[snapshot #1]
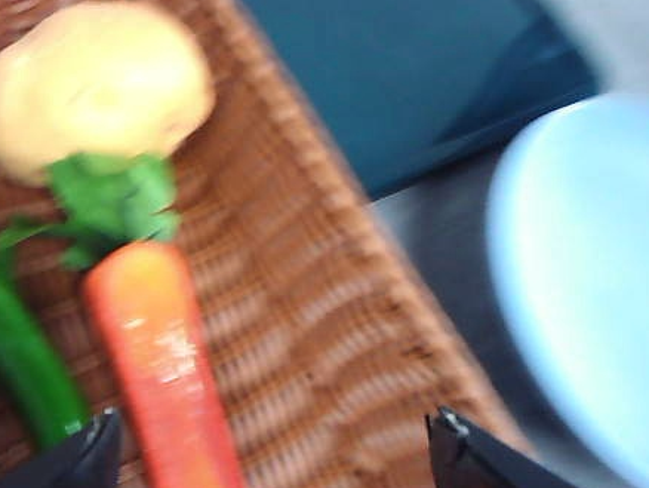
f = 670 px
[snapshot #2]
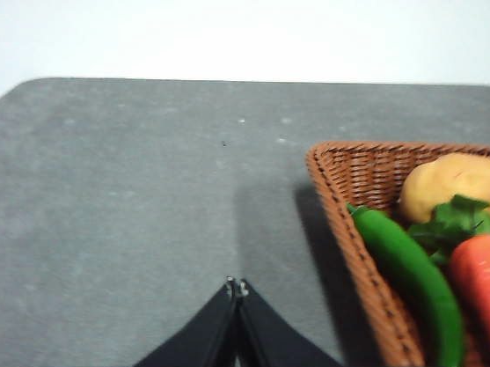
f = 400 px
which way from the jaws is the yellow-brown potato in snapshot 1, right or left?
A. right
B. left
B
